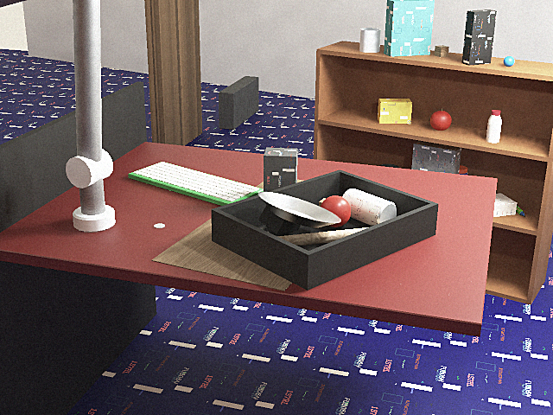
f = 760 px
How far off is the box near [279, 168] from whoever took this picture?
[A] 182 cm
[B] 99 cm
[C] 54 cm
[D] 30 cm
[A]
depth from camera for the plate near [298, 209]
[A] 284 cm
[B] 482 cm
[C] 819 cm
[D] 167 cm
[D]
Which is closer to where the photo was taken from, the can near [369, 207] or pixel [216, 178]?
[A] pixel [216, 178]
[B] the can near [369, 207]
[B]
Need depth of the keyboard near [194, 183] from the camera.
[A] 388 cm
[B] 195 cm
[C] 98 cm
[B]
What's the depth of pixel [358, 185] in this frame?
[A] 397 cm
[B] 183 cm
[B]
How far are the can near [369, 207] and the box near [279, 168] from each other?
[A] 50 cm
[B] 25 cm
[B]
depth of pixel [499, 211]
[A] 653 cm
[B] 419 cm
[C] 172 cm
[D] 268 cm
[D]
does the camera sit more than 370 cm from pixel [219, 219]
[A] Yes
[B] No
[B]
